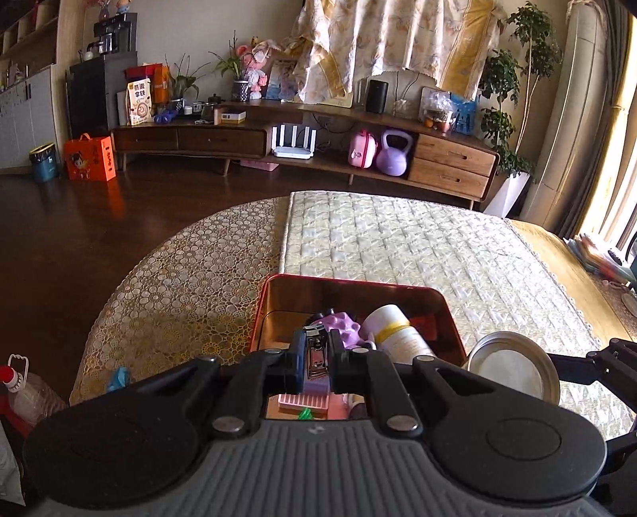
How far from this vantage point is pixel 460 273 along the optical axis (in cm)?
42.9

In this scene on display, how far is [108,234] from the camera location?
3.973ft

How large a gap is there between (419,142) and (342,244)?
1.323m

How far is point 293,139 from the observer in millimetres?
1716

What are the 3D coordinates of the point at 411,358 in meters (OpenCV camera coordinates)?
(0.081, 0.080, 0.238)

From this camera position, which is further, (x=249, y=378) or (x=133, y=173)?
(x=133, y=173)

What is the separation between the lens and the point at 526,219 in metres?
1.639

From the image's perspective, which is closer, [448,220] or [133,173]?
[448,220]

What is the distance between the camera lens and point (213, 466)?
0.046 m

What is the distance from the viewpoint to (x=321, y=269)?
0.399 meters

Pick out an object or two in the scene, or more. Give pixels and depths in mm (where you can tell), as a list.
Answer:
- metal nail clipper (316, 351)
- sideboard (302, 139): 1717 mm
- red tin box (358, 284): 291 mm
- pink comb (304, 401): 232 mm
- lace cloth (191, 274)
- white bottle (398, 332): 258 mm

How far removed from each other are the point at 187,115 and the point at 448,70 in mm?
1669

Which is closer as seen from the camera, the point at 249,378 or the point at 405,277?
the point at 249,378

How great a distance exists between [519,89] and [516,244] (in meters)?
1.435

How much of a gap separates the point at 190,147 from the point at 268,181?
1.801 ft

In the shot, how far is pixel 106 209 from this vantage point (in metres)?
1.380

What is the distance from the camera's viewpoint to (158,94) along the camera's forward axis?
1.639 m

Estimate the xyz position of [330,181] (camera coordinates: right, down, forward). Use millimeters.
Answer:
(92, -535, 1847)
